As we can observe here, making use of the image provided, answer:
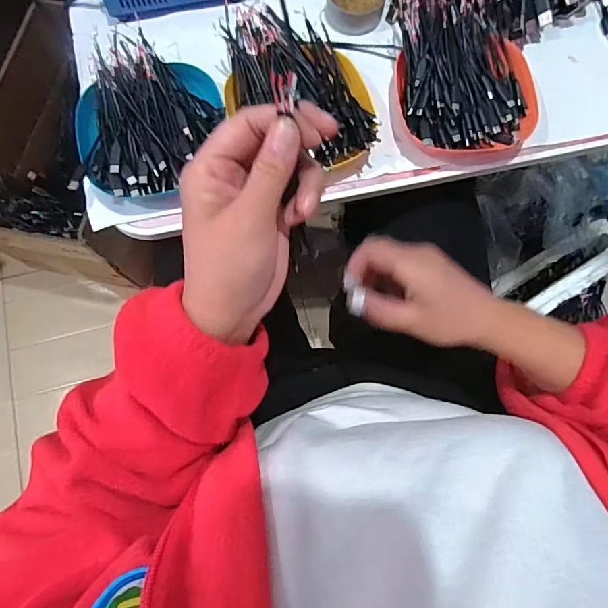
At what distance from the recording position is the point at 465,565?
21.9cm

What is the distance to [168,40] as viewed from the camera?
469 millimetres

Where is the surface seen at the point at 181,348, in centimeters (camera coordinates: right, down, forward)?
(-6.7, 2.4, 25.1)

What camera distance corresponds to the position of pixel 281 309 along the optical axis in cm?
53.8

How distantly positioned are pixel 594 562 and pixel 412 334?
7.24 inches

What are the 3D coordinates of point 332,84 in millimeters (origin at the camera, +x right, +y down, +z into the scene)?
(28, -214, 432)

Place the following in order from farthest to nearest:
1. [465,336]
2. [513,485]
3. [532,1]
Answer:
[532,1], [465,336], [513,485]

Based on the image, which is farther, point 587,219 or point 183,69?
point 587,219

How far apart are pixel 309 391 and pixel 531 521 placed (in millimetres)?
311

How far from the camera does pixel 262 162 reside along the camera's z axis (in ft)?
0.784

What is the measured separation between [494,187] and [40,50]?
0.791 m

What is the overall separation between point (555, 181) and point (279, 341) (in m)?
0.546

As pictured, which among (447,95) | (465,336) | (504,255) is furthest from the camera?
(504,255)

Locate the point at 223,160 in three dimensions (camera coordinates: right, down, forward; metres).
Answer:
(-0.043, -0.078, 0.241)

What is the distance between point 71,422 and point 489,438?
0.850 ft

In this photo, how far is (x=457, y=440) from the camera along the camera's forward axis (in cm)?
28.8

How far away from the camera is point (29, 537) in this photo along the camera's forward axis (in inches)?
10.74

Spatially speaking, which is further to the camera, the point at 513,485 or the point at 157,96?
the point at 157,96

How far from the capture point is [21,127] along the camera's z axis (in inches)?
30.90

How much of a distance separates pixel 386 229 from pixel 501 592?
1.261ft

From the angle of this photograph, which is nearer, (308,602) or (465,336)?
(308,602)

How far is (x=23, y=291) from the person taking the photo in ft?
3.061

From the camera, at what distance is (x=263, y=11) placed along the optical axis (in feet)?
1.414
